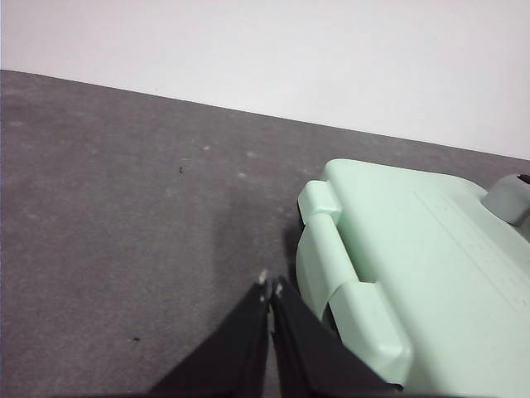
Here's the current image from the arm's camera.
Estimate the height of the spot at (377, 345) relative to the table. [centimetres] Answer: 7.7 cm
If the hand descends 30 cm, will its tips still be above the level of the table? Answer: No
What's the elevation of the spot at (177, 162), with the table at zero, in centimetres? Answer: 0.0 cm
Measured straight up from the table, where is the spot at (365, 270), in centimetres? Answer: 7.5 cm
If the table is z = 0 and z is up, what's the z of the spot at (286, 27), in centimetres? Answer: 15.1 cm
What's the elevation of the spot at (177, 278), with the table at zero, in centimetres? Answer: 0.0 cm
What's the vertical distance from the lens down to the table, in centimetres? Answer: 21.5 cm
